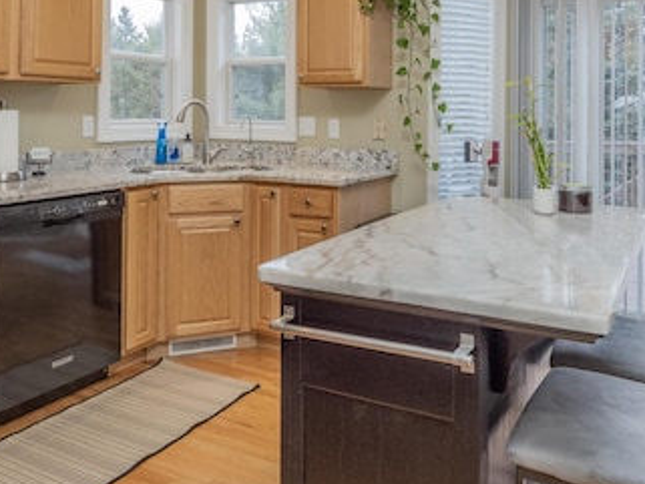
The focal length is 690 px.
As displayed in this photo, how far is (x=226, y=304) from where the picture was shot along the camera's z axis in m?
3.94

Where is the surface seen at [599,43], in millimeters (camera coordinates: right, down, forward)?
(1674, -1200, 3955)

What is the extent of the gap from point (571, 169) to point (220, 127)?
92.9 inches

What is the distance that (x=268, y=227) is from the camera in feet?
12.8

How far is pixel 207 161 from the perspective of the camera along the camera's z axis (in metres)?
4.80

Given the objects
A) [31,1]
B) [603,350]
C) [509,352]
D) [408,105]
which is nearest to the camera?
[509,352]

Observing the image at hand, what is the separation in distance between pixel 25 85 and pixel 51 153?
1.22ft

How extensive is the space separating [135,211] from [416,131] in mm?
1661

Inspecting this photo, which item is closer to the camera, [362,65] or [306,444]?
[306,444]

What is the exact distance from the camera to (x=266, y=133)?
4639mm

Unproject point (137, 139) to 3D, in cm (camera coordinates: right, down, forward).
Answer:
(-113, -64, 447)

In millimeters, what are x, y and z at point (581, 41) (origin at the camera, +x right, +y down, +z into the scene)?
(1573, -1218, 3988)

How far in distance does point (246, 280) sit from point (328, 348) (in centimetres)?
254

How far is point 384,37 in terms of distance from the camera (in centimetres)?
403

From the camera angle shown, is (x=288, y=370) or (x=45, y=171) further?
(x=45, y=171)

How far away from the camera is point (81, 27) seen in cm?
367

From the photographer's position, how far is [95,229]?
336cm

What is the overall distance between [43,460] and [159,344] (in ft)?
3.95

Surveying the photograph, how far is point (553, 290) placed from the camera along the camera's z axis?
1.27 meters

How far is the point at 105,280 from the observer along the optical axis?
3.46 meters

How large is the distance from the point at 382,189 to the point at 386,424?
280cm

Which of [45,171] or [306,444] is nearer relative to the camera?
[306,444]

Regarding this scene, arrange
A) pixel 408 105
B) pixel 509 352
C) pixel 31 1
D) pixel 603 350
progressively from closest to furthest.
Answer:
pixel 509 352
pixel 603 350
pixel 31 1
pixel 408 105
